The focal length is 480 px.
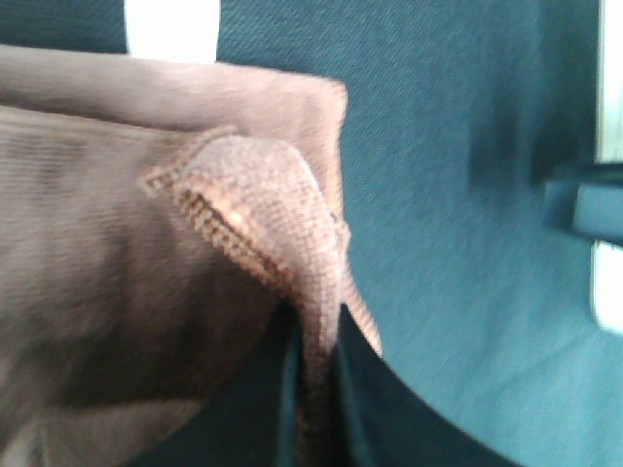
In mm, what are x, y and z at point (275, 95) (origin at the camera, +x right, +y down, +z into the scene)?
(-12, -42, 171)

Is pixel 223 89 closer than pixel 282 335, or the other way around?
pixel 282 335

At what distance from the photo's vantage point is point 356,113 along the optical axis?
8.07 inches

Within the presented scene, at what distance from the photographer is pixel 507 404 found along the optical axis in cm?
30.0

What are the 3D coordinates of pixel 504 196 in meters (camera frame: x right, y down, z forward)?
(0.114, -0.009, 0.283)

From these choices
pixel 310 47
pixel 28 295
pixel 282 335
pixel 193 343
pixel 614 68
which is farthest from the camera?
pixel 614 68

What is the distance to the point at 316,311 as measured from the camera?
0.105 metres

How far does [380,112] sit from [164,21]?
0.100 metres

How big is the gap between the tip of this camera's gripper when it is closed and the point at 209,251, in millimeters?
50

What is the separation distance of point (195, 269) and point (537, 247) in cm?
24.2

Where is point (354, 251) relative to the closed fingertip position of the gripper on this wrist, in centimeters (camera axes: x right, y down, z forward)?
(2.0, -1.5, 8.8)

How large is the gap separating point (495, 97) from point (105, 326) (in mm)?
231

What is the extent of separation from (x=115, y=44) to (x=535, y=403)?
32.8cm

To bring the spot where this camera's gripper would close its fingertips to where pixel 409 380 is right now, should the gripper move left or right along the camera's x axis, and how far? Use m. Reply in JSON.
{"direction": "right", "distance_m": 0.049}

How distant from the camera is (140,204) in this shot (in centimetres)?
14.4

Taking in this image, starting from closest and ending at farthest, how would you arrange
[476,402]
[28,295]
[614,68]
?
1. [28,295]
2. [476,402]
3. [614,68]

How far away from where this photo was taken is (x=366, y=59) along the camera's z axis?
207mm

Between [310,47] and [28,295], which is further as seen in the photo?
[310,47]

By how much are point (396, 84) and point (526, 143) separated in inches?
4.72

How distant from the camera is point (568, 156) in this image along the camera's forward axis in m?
0.330

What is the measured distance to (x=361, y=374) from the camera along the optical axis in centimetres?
8.4

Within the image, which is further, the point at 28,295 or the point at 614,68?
the point at 614,68

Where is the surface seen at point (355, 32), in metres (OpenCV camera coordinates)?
(0.019, -0.075, 0.202)

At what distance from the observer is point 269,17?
0.574 feet

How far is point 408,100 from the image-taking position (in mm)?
225

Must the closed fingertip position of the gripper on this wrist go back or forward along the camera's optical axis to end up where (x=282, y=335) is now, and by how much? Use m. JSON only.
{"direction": "back", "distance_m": 0.023}

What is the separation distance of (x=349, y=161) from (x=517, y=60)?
14.6 cm
